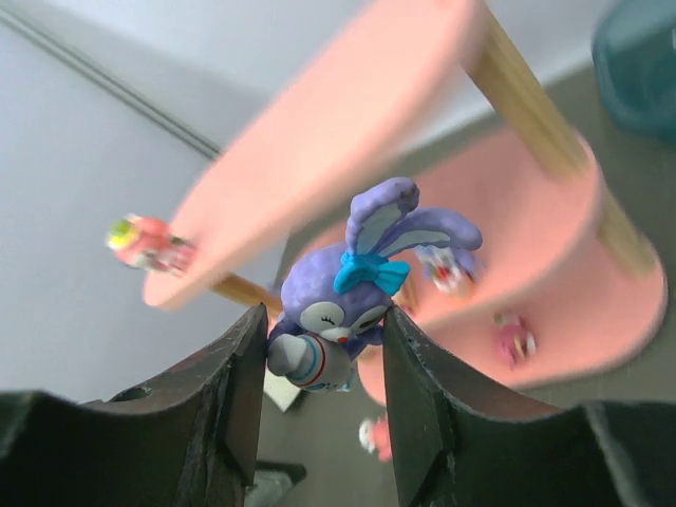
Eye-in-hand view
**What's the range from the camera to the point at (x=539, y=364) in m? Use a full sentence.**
The picture puts the point at (x=539, y=364) at a depth of 0.426 meters.

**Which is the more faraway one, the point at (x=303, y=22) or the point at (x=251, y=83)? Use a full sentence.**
Of the two, the point at (x=303, y=22) and the point at (x=251, y=83), the farther is the point at (x=251, y=83).

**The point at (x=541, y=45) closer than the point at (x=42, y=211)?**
yes

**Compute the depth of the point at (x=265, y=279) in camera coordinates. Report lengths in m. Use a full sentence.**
Measured from the camera, the point at (x=265, y=279) is 1.041 meters away.

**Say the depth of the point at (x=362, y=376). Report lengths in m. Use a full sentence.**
The estimated depth of the point at (x=362, y=376) from the camera is 0.085 meters.

